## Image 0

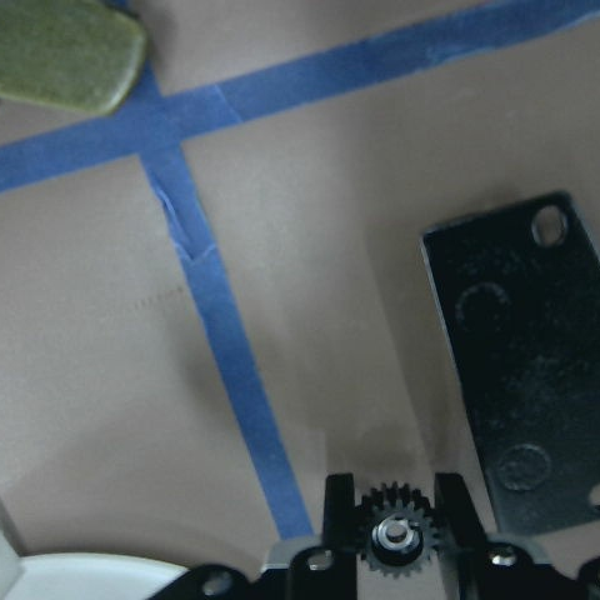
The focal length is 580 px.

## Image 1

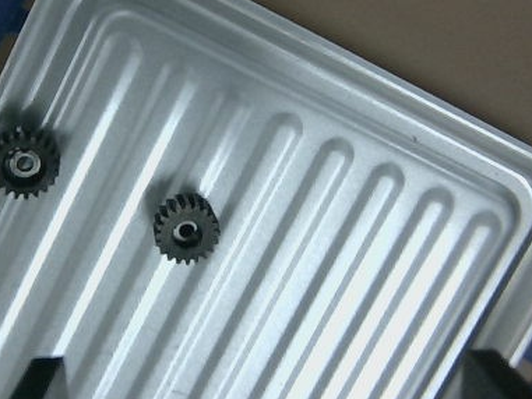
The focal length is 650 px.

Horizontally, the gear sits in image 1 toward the left.
